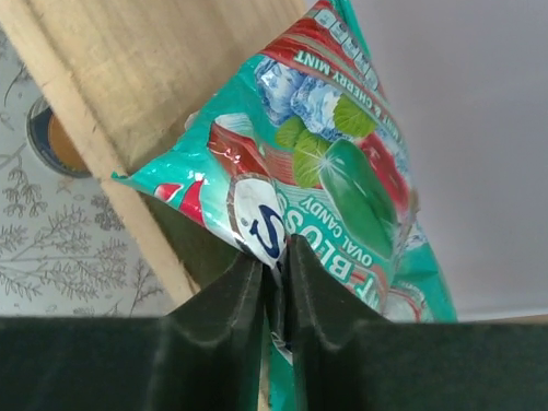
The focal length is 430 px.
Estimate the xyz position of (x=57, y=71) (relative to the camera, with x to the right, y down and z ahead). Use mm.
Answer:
(-63, -39, 123)

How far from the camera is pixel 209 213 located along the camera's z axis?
11.3 centimetres

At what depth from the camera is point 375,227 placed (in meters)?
0.171

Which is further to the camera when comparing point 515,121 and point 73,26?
point 515,121

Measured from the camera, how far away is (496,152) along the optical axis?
0.303 metres

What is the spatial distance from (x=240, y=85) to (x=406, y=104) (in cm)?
20.8

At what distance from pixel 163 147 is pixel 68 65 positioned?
38mm

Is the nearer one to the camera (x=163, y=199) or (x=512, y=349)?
(x=512, y=349)

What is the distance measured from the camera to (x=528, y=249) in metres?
0.317

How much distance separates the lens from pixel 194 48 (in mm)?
170

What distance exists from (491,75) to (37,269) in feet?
1.140

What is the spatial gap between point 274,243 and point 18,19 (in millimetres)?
96

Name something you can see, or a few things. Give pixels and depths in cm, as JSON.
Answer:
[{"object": "teal-and-white candy bag", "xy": [336, 174], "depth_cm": 16.3}]

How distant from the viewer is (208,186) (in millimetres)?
117

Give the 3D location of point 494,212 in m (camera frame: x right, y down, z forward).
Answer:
(0.166, 0.005, 0.319)

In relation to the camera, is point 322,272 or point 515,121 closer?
point 322,272

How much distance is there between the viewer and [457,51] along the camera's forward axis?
292 mm

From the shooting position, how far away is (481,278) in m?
0.343
